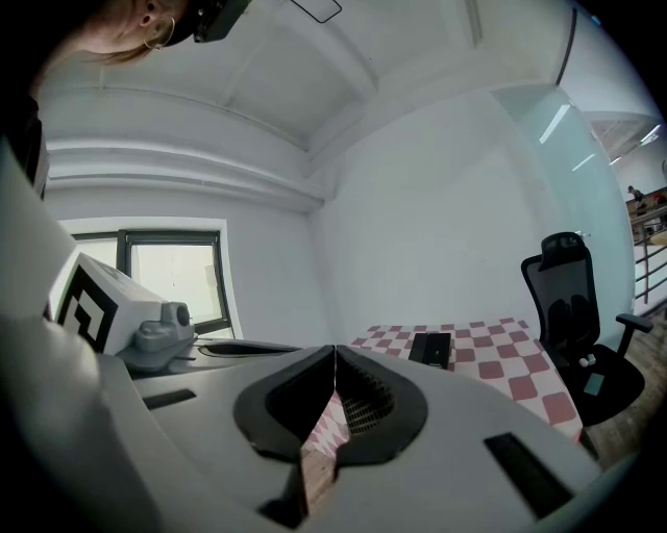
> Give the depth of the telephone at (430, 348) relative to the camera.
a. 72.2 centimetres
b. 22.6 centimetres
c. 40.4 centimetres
c. 40.4 centimetres
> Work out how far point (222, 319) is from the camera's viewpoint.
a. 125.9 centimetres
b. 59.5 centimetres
a. 125.9 centimetres
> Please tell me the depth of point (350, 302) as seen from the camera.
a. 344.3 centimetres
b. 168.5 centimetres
b. 168.5 centimetres
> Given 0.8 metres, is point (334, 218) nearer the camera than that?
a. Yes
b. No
b. No
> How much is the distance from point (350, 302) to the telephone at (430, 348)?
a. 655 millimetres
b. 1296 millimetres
b. 1296 millimetres
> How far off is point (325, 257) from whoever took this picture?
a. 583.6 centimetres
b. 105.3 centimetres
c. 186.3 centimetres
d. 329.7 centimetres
c. 186.3 centimetres
